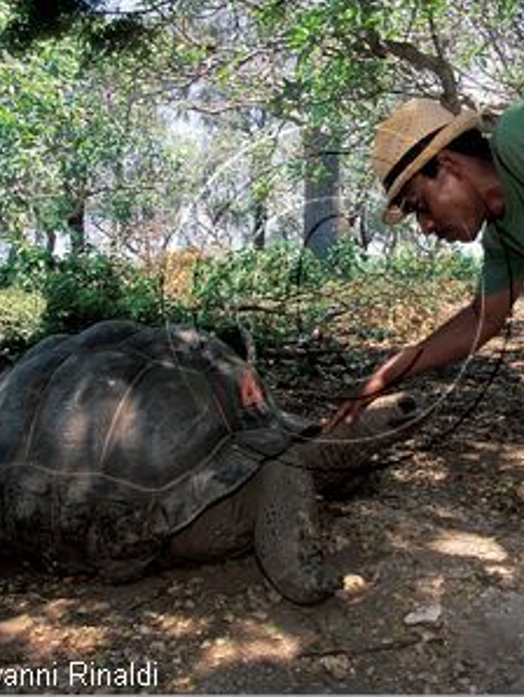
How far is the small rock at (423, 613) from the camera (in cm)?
278.5
